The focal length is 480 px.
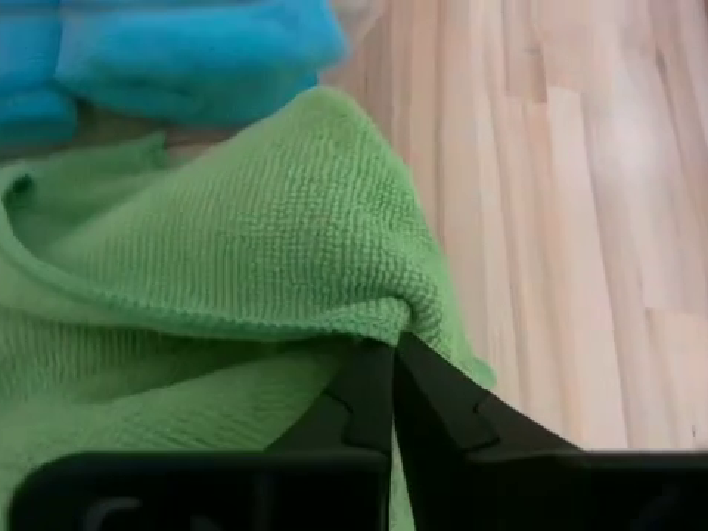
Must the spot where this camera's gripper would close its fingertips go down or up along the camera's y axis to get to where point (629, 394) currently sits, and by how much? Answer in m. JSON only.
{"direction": "down", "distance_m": 0.042}

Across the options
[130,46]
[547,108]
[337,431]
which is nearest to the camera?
[337,431]

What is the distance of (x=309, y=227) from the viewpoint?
10.6cm

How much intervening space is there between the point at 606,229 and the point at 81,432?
0.248 metres

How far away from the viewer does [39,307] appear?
0.397ft

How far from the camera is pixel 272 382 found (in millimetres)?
107

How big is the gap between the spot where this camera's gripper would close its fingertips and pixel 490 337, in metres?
0.115

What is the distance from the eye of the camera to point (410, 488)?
0.088 metres

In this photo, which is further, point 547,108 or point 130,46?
point 547,108

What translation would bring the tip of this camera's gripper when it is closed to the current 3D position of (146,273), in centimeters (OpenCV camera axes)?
(-5.8, -1.7, 0.2)

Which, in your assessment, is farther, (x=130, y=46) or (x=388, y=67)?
(x=388, y=67)

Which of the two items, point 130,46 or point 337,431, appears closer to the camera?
point 337,431

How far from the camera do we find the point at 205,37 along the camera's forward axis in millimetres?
152

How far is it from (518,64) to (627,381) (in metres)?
0.175

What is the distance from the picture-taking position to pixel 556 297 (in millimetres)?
229

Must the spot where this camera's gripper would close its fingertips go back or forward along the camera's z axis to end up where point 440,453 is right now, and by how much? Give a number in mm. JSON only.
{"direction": "back", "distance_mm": 38}

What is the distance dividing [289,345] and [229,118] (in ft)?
0.362

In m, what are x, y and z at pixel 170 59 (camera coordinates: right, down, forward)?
(-0.059, -0.066, 0.154)

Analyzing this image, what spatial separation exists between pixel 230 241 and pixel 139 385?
0.167 feet

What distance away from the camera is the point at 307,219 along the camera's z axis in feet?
0.350

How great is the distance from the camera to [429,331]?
0.111 metres

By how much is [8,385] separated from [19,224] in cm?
5.3

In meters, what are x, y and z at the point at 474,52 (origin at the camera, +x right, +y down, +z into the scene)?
(0.065, -0.115, 0.257)

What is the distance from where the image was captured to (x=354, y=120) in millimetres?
120

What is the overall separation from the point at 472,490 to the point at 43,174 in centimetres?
17.2

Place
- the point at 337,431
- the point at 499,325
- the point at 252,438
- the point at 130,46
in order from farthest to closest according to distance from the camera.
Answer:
the point at 499,325
the point at 130,46
the point at 252,438
the point at 337,431

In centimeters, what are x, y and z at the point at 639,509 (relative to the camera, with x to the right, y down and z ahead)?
(2.2, 1.9, 3.6)
